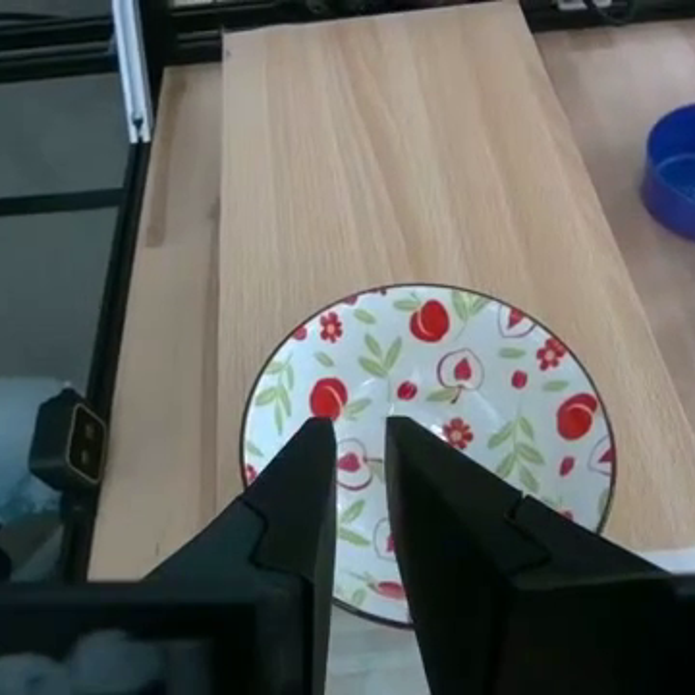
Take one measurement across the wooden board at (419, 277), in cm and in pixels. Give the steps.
True size ≈ 19.6 cm
Opposite edges: (219, 277), (628, 277)
Apparent size = 628 − 219 = 409 px
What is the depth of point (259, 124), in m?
0.37
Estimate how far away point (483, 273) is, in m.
0.30
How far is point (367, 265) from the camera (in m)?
0.31
